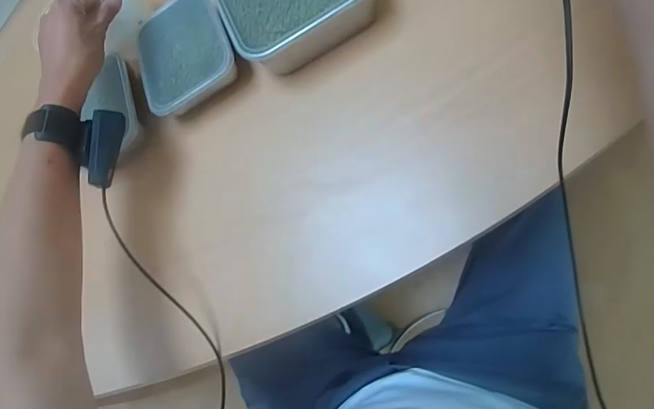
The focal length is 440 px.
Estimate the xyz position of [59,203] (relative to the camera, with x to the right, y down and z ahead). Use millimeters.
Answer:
(-220, 9, 316)

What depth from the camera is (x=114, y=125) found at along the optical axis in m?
0.356

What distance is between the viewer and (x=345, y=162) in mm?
386

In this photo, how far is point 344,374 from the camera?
21.83 inches

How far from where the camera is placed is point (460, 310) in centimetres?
58.5

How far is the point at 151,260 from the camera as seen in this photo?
42.6cm

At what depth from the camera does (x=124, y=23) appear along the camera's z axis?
0.430 m

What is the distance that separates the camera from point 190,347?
1.326 feet

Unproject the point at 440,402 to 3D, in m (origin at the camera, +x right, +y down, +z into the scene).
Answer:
(0.118, 0.214, 0.419)

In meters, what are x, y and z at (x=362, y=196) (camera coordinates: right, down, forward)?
(0.030, -0.006, 0.374)

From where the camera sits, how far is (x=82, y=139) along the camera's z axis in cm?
34.2

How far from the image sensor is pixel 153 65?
44.3 centimetres

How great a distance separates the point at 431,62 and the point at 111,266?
38.8 centimetres
